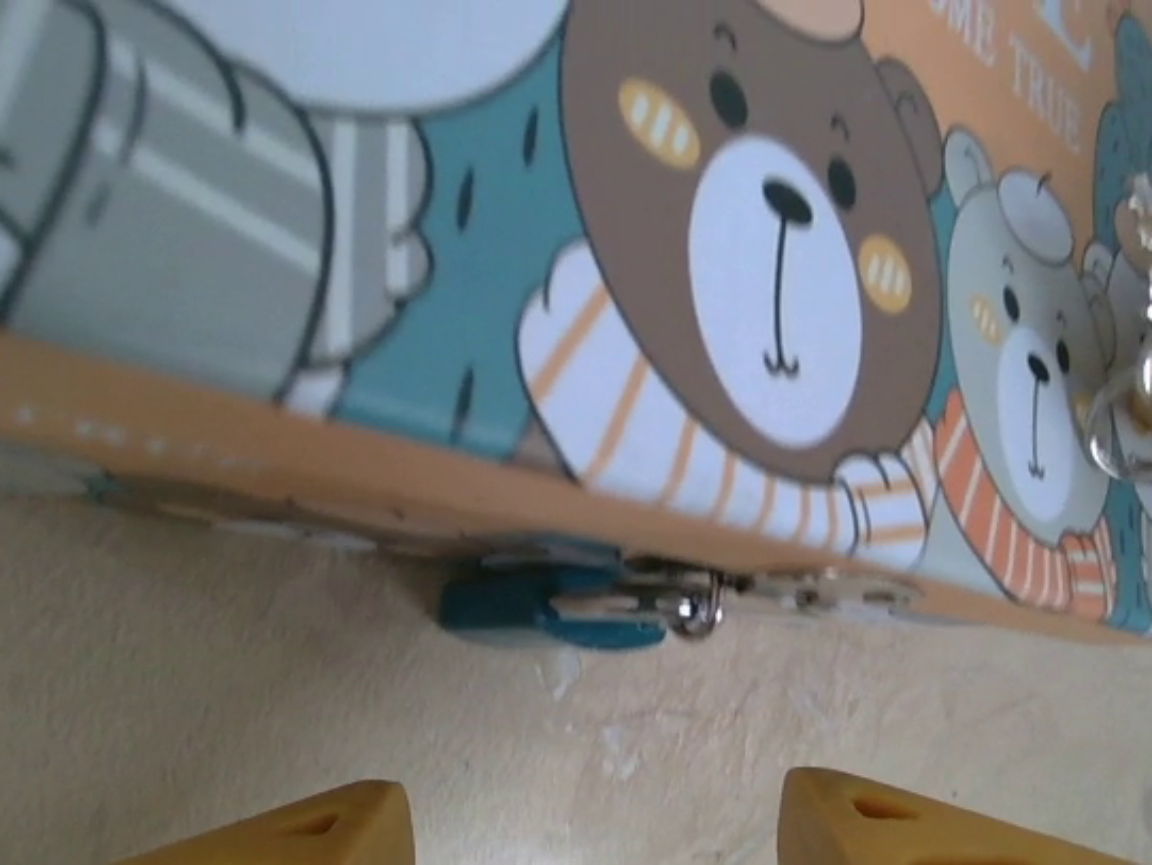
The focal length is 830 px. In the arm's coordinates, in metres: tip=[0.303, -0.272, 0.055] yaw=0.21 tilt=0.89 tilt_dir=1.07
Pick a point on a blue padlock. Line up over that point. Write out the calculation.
Blue padlock: at (541, 604)
Where the gripper would land: (424, 770)
Gap right in the picture ≈ 0.002 m
Gap up in the picture ≈ 0.024 m
Picture right, in the arm's axes = (cos(yaw), sin(yaw)) = (cos(0.21), sin(0.21)) = (0.978, 0.208)
Picture up, in the arm's axes = (-sin(yaw), cos(yaw)) = (-0.208, 0.978)
Move = gap right · picture right + gap up · picture up = 0.002 · (0.978, 0.208) + 0.024 · (-0.208, 0.978) = (-0.003, 0.024) m
New position = tip + move = (0.303, -0.272) + (-0.003, 0.024) = (0.300, -0.248) m
Distance to move = √((-0.003)² + 0.024²) = 0.024 m
Lined up to begin with (within 0.02 m)? 0.024 ≥ 0.02, so no
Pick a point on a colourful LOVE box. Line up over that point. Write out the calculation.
Colourful LOVE box: at (548, 235)
Where the gripper would land: (424, 770)
Gap right in the picture ≈ -0.033 m, after correcting for the viewing angle (in raw pixels, the point is right of the landing spot)
Gap up in the picture ≈ 0.045 m
Picture right, in the arm's axes = (cos(yaw), sin(yaw)) = (cos(0.21), sin(0.21)) = (0.978, 0.208)
Picture up, in the arm's axes = (-sin(yaw), cos(yaw)) = (-0.208, 0.978)
Move = gap right · picture right + gap up · picture up = -0.033 · (0.978, 0.208) + 0.045 · (-0.208, 0.978) = (-0.042, 0.037) m
New position = tip + move = (0.303, -0.272) + (-0.042, 0.037) = (0.261, -0.235) m
Distance to move = √((-0.042)² + 0.037²) = 0.056 m
Lined up to begin with (within 0.02 m)? 0.056 ≥ 0.02, so no
